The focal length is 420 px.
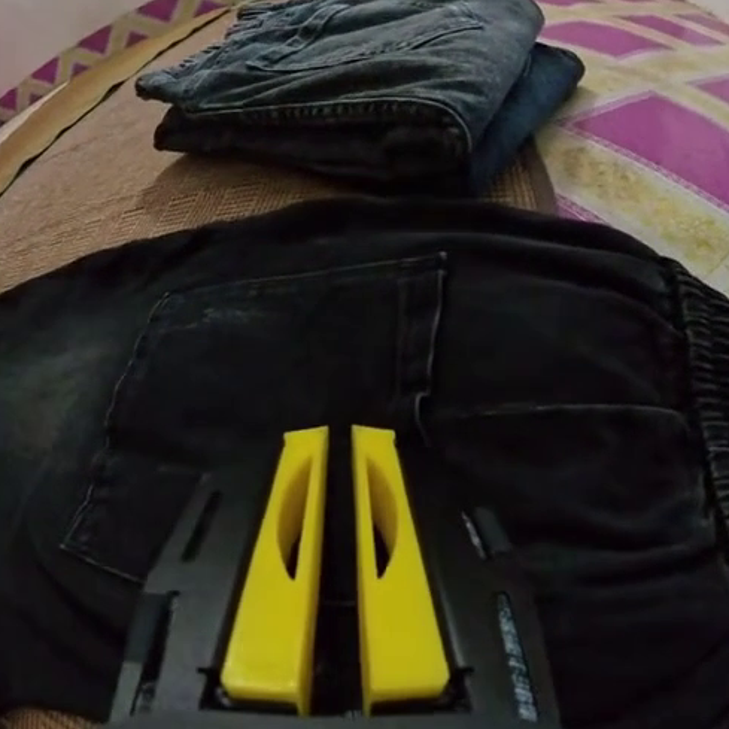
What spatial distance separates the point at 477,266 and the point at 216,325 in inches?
6.06

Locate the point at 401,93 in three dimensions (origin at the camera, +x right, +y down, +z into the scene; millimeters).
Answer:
(26, -178, 249)

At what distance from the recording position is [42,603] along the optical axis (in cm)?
16.4

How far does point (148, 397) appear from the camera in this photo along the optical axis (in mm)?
226

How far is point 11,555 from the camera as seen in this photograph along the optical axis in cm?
18.6

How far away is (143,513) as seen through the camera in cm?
18.1

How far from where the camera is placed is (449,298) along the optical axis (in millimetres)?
214

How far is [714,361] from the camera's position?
0.16 m

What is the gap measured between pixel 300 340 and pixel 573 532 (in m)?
0.16

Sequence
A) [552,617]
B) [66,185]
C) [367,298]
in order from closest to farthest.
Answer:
[552,617]
[367,298]
[66,185]

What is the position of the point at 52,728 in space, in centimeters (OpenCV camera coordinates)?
(-17.4, 19.3, 13.3)

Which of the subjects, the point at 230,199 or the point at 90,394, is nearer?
the point at 90,394

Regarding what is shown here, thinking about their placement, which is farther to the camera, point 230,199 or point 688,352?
point 230,199

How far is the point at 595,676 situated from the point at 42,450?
0.32m

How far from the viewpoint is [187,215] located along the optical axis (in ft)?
1.19

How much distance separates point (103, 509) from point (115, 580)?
0.04 meters

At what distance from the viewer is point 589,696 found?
0.10 m

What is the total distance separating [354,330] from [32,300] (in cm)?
35.5

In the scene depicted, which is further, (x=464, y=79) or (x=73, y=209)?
(x=73, y=209)

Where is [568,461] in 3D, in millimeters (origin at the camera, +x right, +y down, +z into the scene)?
(81, 36, 152)

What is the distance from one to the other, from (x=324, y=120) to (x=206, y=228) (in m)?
0.12

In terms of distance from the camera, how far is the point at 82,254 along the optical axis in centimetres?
38.2

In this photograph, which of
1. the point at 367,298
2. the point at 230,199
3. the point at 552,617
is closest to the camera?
the point at 552,617
